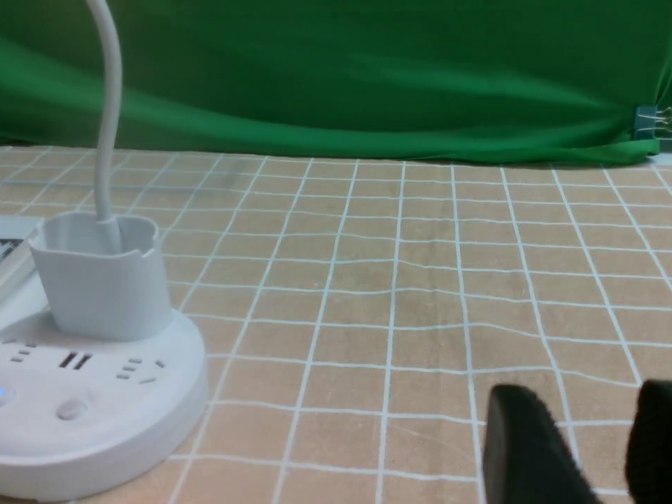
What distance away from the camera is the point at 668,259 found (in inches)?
18.39

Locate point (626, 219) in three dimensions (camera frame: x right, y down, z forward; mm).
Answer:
(239, -27, 520)

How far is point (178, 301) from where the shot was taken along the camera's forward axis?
44.3 centimetres

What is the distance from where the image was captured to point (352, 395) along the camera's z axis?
1.168 ft

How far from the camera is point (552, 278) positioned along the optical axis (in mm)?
450

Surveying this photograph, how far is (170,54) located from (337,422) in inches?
17.72

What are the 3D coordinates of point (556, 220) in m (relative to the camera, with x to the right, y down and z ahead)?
(0.182, -0.026, 0.521)

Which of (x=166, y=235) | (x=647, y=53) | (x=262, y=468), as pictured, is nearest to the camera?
(x=262, y=468)

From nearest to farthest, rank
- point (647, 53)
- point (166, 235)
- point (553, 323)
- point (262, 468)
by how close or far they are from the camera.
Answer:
1. point (262, 468)
2. point (553, 323)
3. point (166, 235)
4. point (647, 53)

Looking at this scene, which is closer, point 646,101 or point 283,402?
point 283,402

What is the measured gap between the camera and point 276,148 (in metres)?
0.662

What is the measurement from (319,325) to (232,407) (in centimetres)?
8.6

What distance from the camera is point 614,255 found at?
18.63 inches

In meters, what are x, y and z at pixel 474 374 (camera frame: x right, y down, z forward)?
(0.081, 0.072, 0.367)

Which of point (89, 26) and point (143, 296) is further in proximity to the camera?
point (89, 26)

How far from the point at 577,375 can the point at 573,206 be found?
0.720 ft

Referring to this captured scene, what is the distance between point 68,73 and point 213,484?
1.688 feet

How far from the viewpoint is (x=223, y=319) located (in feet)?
1.382

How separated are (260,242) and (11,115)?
0.354m

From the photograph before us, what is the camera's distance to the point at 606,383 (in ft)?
1.174

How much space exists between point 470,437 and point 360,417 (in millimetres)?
59

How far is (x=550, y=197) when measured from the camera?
1.835 feet
